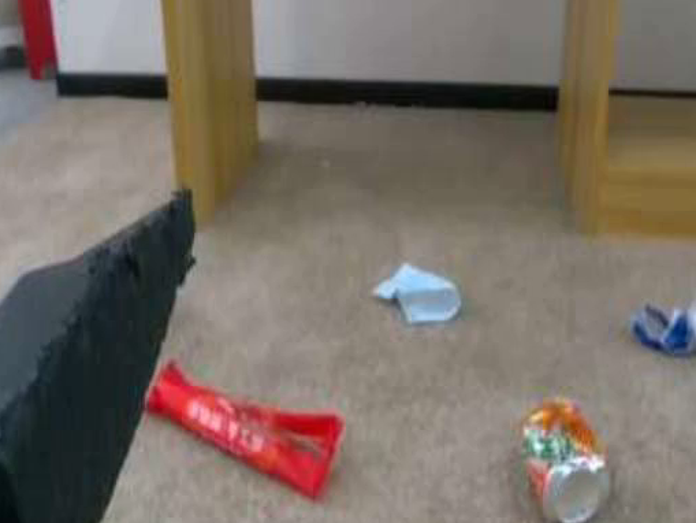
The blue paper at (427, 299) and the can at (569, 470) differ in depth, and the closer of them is the can.
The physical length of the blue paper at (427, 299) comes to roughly 0.10 m.
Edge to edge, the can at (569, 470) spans 0.07 m.
